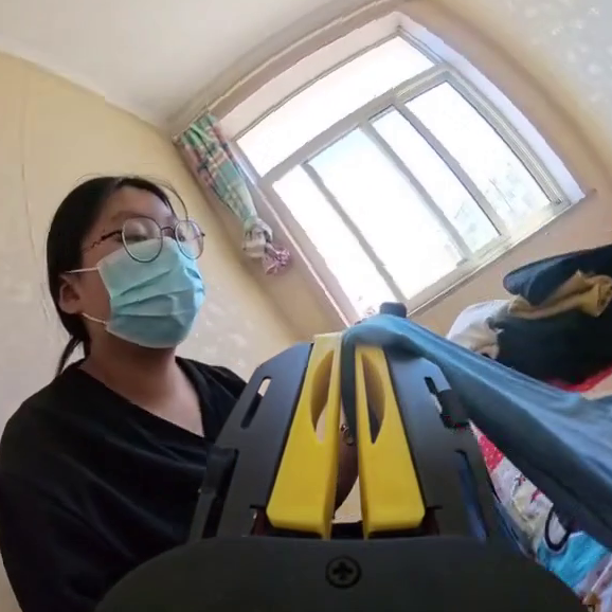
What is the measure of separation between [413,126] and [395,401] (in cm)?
215.6

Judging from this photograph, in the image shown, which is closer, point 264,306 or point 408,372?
point 408,372

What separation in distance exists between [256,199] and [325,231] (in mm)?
484

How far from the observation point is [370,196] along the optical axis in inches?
70.36

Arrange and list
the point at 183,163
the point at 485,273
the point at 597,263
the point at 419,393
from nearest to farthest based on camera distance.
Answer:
the point at 419,393 → the point at 597,263 → the point at 485,273 → the point at 183,163

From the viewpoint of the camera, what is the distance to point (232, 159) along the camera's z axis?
179.4cm

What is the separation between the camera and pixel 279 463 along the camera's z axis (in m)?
0.07

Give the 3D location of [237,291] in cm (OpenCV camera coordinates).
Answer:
(-35.7, -7.8, 153.8)

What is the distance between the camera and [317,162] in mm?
1916

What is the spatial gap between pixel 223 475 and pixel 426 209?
1.89 m

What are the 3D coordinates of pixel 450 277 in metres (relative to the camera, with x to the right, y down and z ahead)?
(0.819, -0.177, 1.566)

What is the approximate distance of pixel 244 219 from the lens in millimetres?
1728

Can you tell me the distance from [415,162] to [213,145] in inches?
52.00

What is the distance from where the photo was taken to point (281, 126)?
79.87 inches

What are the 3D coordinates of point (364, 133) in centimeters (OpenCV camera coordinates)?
(36.5, -116.9, 181.4)

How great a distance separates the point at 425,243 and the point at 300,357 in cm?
177.0

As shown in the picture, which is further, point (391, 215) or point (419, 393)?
point (391, 215)

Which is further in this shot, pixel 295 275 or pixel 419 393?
pixel 295 275

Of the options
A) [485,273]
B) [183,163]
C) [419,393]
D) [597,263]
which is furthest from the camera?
[183,163]

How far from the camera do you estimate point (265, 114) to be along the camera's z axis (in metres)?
2.06

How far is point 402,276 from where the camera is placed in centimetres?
170.3

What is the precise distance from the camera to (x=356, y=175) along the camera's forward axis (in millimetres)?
1824

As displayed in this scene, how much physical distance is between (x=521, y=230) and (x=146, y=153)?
227.5 cm
